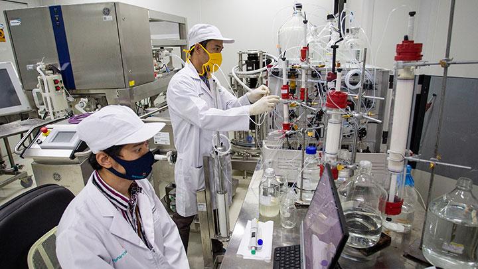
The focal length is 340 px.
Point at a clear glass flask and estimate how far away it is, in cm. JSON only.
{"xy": [364, 208], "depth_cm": 115.9}
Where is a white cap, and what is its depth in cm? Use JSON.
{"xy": [115, 128], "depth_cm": 106.6}
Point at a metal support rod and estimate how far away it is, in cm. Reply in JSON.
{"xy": [303, 145], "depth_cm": 134.6}
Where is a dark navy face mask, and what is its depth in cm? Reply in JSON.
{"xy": [135, 167], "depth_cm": 113.5}
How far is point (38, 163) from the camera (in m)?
1.930
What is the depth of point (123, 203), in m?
1.157
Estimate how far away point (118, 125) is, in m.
1.072
